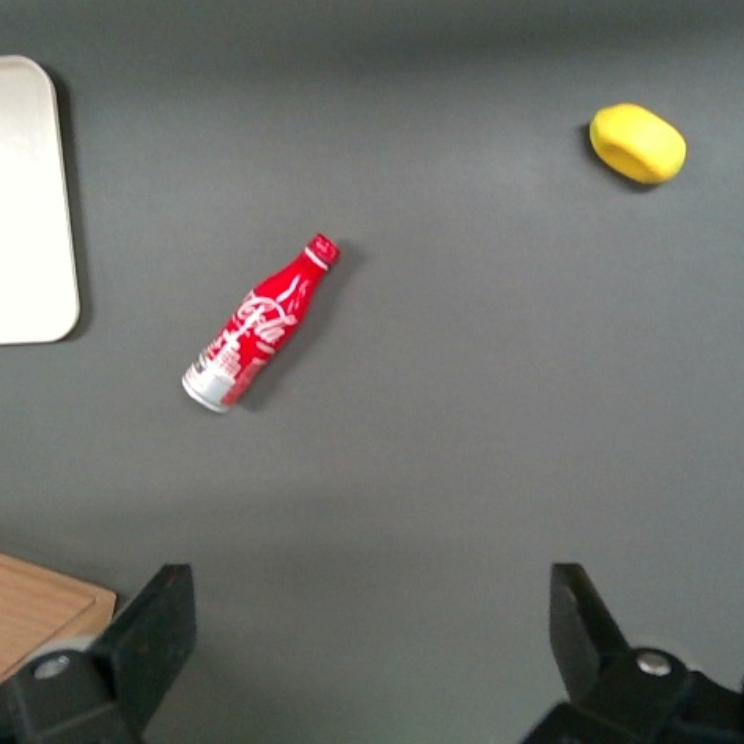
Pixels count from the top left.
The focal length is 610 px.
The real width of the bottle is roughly 51 mm.
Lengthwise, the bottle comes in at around 189 mm.
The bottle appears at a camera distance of 534 mm.
